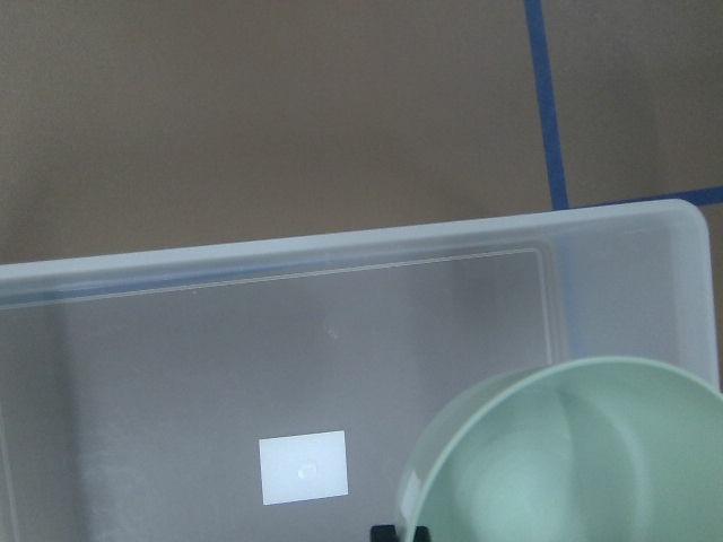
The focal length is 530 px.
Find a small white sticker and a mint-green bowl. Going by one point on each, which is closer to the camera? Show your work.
Small white sticker: at (302, 465), depth ≈ 27.7 cm
Mint-green bowl: at (601, 448), depth ≈ 19.9 cm
Compare the depths: 19.9 < 27.7
Answer: mint-green bowl
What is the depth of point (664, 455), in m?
0.189
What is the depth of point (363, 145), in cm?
27.8
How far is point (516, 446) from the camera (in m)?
0.202
